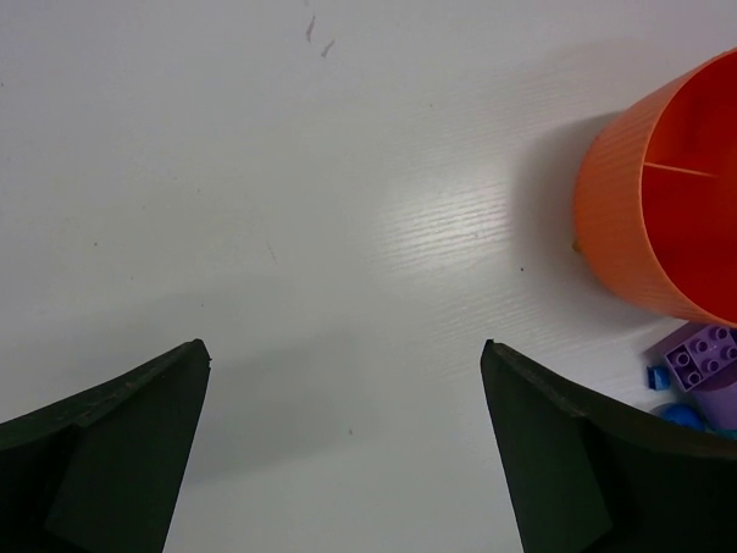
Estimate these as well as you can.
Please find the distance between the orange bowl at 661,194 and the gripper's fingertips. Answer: 250 millimeters.
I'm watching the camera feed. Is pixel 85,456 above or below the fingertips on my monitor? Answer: Below.
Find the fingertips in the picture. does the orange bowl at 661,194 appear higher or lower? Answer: Higher.
